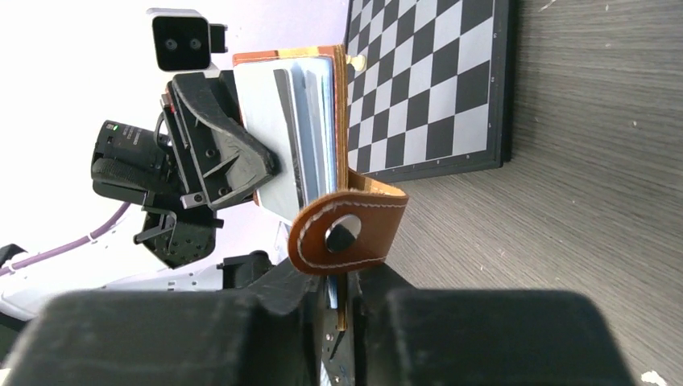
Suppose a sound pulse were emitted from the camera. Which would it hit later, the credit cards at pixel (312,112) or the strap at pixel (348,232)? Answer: the credit cards
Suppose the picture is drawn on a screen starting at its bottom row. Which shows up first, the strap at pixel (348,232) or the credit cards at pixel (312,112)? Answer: the strap
